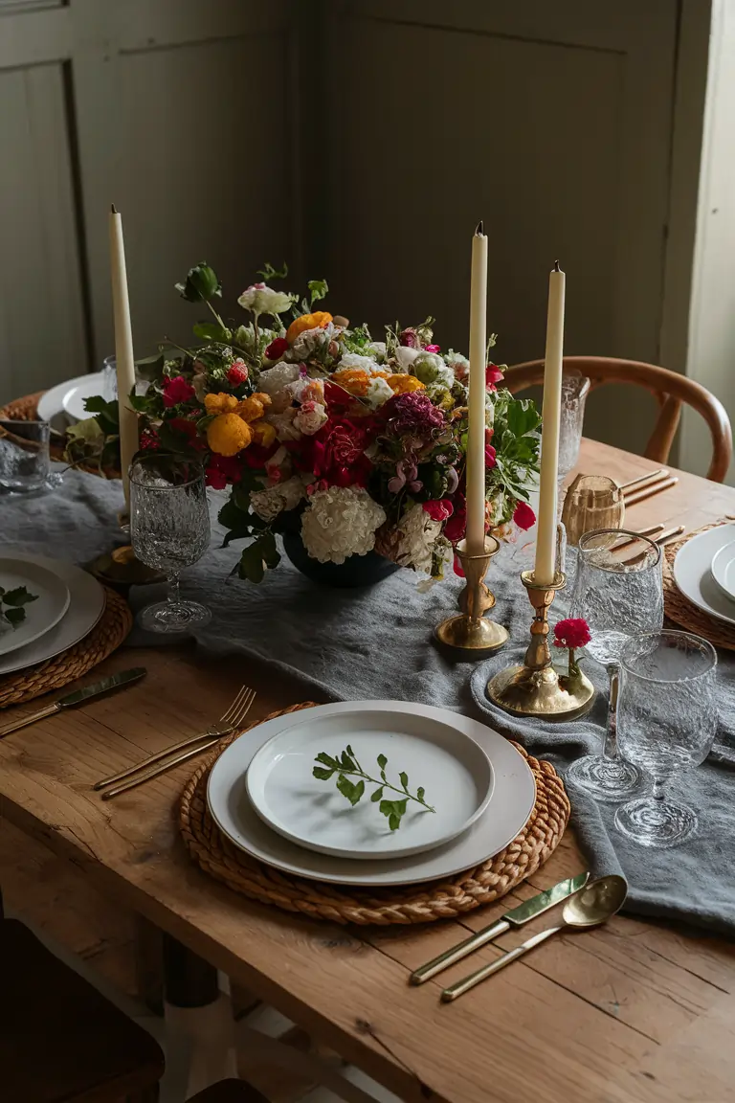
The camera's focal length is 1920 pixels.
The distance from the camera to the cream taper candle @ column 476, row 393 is 5.7 feet.
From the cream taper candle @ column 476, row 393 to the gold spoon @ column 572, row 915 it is 1.6 feet.
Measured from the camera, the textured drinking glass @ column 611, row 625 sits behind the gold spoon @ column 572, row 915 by 0.9 feet.
